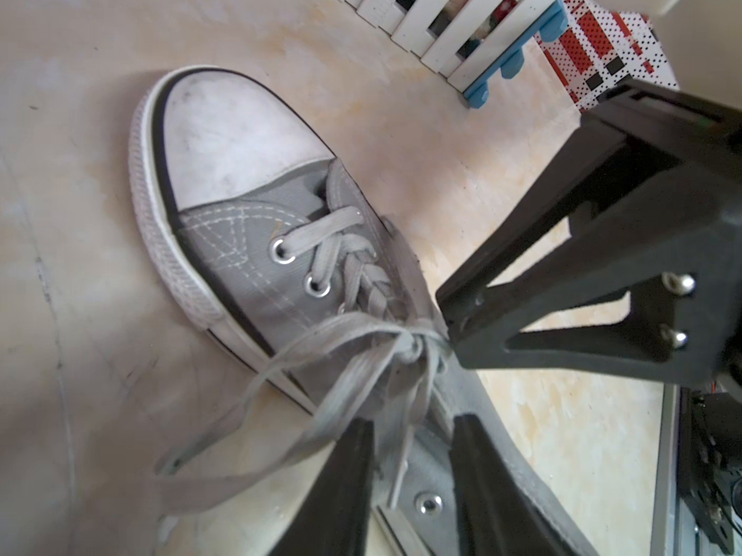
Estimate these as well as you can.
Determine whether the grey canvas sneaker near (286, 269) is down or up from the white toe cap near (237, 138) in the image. down
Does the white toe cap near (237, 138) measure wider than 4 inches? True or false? false
